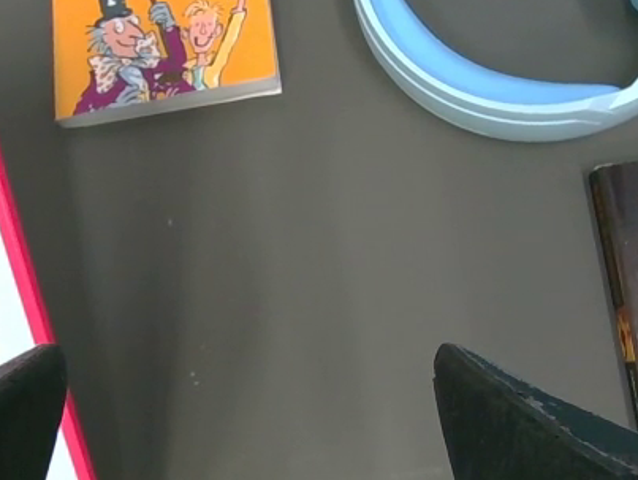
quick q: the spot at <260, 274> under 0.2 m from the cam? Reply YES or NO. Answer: NO
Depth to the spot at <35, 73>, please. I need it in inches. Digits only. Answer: 14.3
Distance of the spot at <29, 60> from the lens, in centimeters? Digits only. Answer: 36.5
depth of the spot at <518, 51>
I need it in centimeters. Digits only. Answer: 34.4
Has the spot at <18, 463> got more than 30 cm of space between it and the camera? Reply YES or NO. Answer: NO
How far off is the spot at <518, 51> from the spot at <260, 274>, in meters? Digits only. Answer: 0.181
